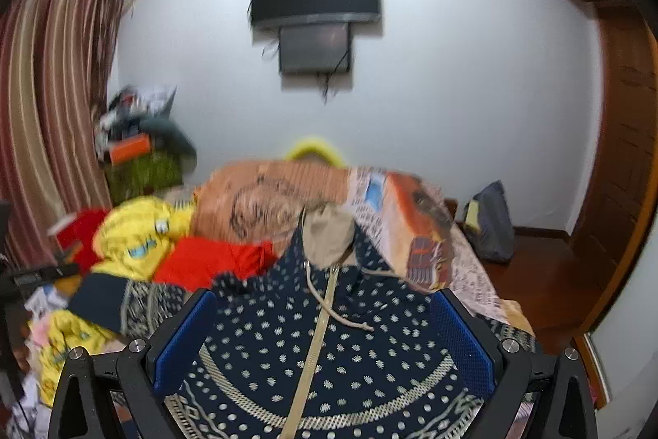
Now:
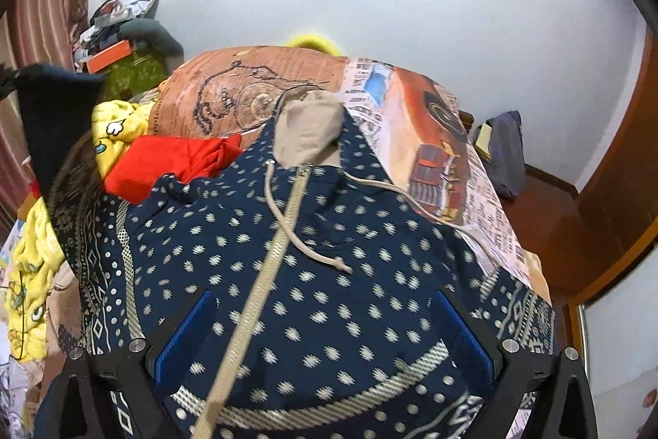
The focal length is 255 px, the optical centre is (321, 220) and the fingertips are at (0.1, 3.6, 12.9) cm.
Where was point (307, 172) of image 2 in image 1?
[337, 270]
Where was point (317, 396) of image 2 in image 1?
[363, 405]
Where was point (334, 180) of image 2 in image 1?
[355, 275]
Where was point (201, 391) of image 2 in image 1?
[282, 411]
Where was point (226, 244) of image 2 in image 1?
[285, 321]
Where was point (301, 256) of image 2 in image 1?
[339, 325]
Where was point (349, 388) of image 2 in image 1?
[382, 399]
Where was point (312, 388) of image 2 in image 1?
[358, 401]
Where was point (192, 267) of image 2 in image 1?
[262, 336]
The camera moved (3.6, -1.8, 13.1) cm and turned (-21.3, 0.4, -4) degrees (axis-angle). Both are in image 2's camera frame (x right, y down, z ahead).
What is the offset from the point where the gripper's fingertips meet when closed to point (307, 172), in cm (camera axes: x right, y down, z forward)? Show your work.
Same point in image 1: (337, 270)
Lens distortion: small
Corrected for the turn = (337, 270) rotated by (21.3, -0.4, 4) degrees = (335, 175)
Parallax in x = 335 - 307 = 28 px
Pixels from centre = 335 - 321 = 14 px
Depth = (focal length * move right - pixels from centre * move ahead) / parallax = (255 * 3.6 - 14 * 13.1) / 28 = (918 - 183.4) / 28 = 734.6 / 28 = 26.2 cm
Right of the camera = (x - centre x) * depth / focal length = (307 - 321) * 26.2 / 255 = -1.4 cm
Down from the camera = (y - centre y) * depth / focal length = (172 - 220) * 26.2 / 255 = -4.9 cm
Offset = (right, down, depth) - fingertips = (-1.4, -4.9, 26.2) - (0.1, 3.6, 12.9) = (-1.5, -8.5, 13.3) cm
Would closing now pinch that exact spot? no
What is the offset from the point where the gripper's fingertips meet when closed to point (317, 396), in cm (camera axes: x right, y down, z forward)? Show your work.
Same point in image 1: (363, 405)
Lens distortion: too large to triangulate
Estimated depth ≈ 15.6 cm
Right of the camera ≈ -0.3 cm
Down from the camera ≈ 13.1 cm
Offset = (right, down, depth) - fingertips = (-0.3, 13.1, 15.6) - (0.1, 3.6, 12.9) = (-0.4, 9.5, 2.7) cm
Would closing now pinch that exact spot? no
